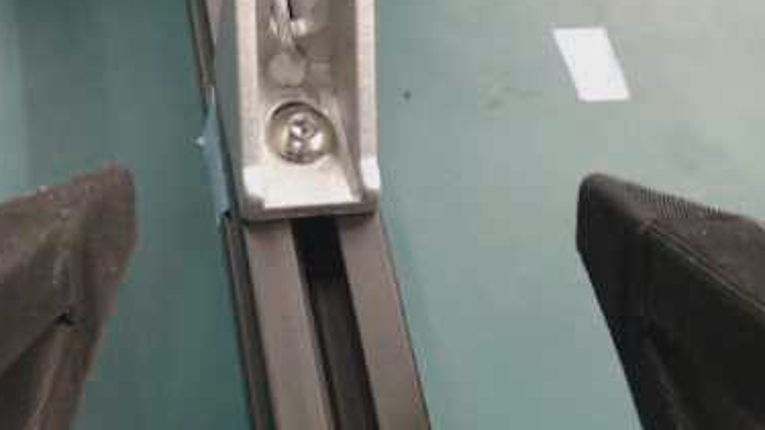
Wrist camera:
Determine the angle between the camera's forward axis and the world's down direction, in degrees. 35
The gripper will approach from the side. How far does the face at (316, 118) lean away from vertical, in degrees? 85
